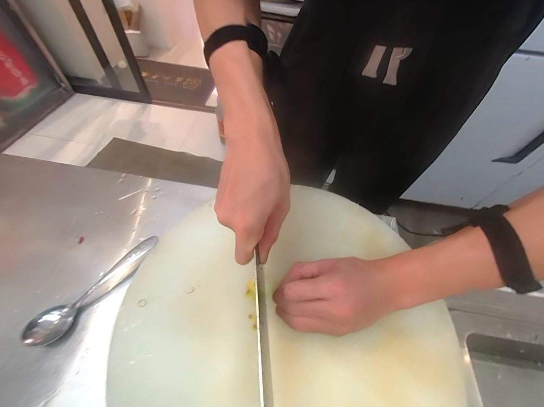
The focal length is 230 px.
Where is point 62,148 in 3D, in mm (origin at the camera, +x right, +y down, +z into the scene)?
(-1464, -381, 1625)

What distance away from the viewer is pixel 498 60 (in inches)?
14.68

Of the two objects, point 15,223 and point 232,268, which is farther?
point 15,223

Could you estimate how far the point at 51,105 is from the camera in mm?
1869

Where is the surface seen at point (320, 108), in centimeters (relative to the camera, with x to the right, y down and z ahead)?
(9.8, -19.3, 47.1)

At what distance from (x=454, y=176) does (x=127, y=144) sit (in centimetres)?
198.5

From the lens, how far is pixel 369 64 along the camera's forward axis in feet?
1.240

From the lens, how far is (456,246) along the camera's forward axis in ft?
0.790

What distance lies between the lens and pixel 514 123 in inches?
34.61

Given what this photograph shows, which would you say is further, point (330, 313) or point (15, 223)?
point (15, 223)

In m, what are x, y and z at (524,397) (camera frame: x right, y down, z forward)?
(0.450, 0.346, 0.414)

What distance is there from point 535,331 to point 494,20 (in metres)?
0.448

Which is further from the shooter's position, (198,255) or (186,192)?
(186,192)

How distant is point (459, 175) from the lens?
1070 millimetres

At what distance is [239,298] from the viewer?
31.1 cm

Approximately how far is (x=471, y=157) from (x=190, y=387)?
1.283 m

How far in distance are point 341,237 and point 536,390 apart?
0.463 metres

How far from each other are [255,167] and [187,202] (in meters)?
0.236

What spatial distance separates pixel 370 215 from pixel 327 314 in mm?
210

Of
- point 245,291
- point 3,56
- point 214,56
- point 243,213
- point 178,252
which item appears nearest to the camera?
point 243,213

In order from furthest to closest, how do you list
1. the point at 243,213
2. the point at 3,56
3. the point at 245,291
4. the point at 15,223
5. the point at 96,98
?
the point at 96,98 → the point at 3,56 → the point at 15,223 → the point at 245,291 → the point at 243,213

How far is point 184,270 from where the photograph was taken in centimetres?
32.8

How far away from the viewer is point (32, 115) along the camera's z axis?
1.758 m
